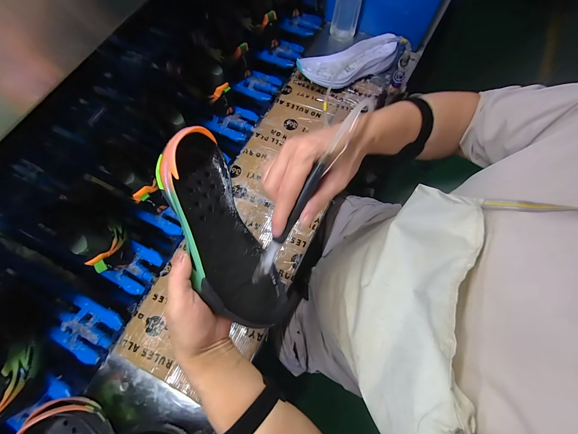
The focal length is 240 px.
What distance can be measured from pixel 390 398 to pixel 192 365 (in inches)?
7.89

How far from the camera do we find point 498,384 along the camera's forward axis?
0.169m

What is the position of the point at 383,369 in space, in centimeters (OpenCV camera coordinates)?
(9.5, 15.3, 24.6)

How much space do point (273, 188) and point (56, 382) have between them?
57.6cm

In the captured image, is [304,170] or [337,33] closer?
[304,170]

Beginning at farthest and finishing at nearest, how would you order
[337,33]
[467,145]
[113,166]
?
1. [337,33]
2. [113,166]
3. [467,145]

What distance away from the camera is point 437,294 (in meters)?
0.223

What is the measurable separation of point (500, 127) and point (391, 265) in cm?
20.0

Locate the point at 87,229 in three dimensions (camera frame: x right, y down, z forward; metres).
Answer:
(-0.372, 0.022, 0.451)

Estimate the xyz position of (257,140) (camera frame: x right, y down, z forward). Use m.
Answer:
(-0.076, -0.182, 0.581)

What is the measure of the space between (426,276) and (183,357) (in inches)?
10.53

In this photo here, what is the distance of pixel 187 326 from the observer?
0.811ft

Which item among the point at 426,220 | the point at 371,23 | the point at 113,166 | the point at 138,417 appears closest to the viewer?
the point at 426,220

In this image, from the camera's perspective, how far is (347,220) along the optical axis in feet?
1.970

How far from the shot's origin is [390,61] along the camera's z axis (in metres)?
0.630

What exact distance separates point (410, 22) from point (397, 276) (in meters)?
1.006

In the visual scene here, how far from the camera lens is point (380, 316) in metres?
0.275

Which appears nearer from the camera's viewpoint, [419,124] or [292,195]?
[292,195]

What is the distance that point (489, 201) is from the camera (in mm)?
228

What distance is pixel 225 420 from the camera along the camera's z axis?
25.4 cm

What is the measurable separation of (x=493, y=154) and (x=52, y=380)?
31.50 inches

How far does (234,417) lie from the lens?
256mm

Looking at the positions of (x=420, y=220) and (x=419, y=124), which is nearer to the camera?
(x=420, y=220)
